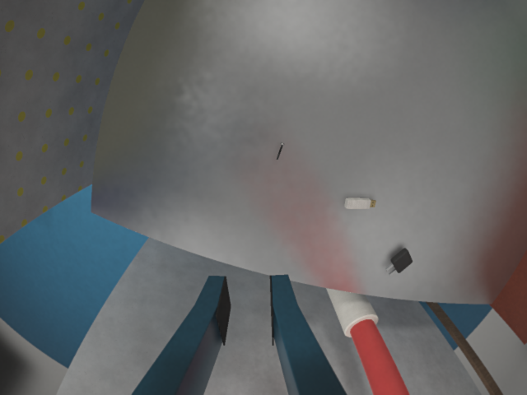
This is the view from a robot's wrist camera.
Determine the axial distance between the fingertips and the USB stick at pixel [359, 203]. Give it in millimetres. 221 millimetres
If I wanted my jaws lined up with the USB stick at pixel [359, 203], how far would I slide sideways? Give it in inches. right 6.2 inches
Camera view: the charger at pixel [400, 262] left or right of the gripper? right
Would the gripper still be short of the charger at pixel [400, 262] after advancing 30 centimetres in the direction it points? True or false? false
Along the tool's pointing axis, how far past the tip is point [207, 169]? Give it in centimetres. 21.5 centimetres
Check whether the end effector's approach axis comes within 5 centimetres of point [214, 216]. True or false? false
